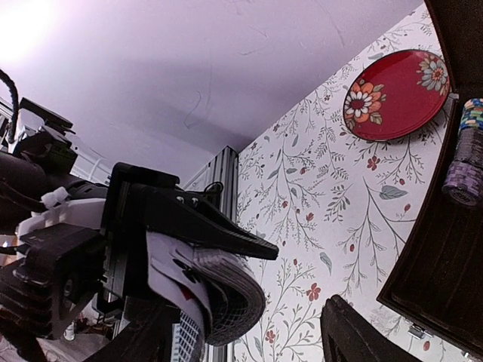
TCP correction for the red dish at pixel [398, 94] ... Right by 19.9 cm; up by 6.8 cm
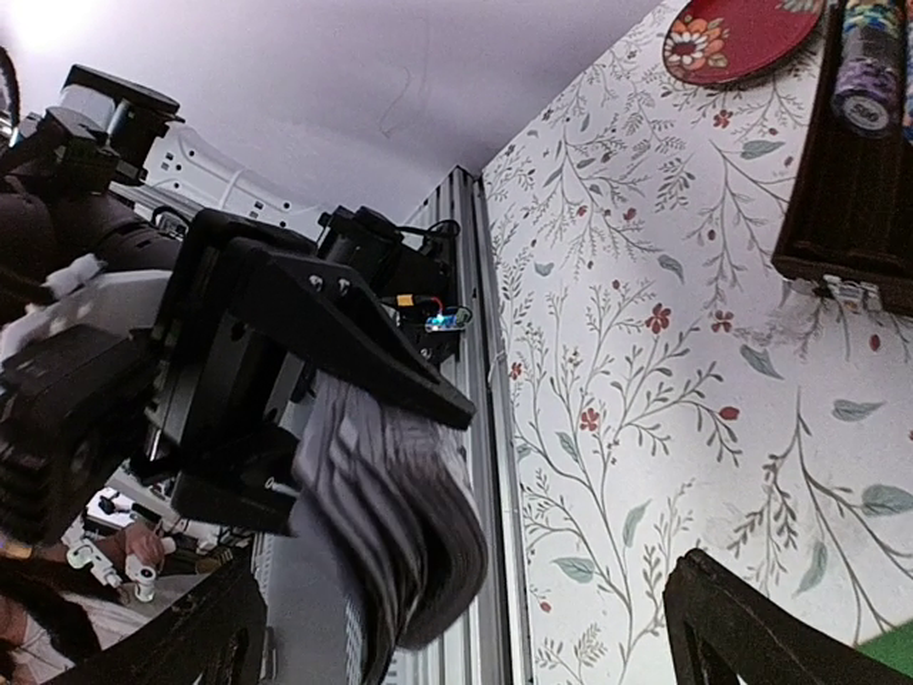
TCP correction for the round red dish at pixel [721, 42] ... Right by 21.7 cm; up by 17.8 cm
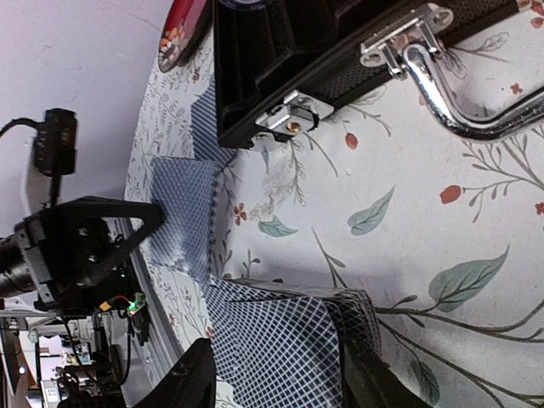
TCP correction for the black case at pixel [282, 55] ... Right by 0.2 cm; up by 9.4 cm
